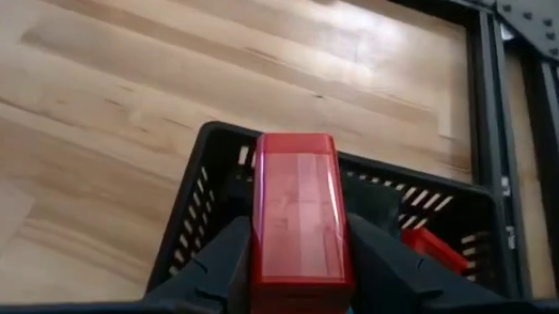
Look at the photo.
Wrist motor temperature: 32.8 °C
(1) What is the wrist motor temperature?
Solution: 32.8 °C
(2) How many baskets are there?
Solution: There is one basket.
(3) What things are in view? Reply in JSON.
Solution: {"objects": ["red box-shaped object", "black slotted basket", "small red object", "black gripper fingers", "wooden surface", "black metal frame"]}
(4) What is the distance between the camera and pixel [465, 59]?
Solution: I'd estimate 315 mm.
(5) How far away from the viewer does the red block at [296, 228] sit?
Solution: 93 mm from the camera.
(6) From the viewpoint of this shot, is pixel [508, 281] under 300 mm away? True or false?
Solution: true
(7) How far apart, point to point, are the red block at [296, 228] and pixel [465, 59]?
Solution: Roughly 294 mm in a straight line.
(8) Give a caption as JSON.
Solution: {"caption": "A gripper holds a red box-shaped object over a black basket on a wooden surface."}
